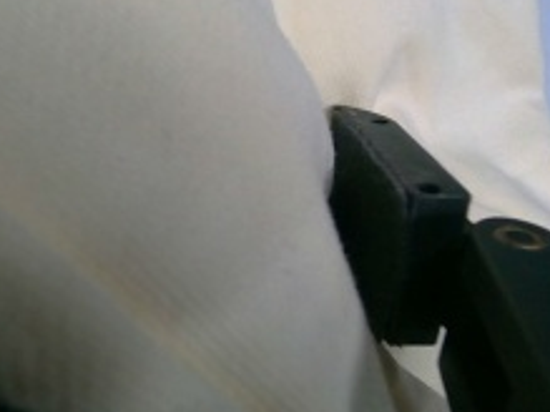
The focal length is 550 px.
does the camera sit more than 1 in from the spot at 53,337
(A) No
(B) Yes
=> B
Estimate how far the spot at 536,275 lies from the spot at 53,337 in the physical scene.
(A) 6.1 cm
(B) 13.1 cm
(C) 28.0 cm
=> A
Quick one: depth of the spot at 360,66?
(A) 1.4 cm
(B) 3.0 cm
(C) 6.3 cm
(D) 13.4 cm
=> D
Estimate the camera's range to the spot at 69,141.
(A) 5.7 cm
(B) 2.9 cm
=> A
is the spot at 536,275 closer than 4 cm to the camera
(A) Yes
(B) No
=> B
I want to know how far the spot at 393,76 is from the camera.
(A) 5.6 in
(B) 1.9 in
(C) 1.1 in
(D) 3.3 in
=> A
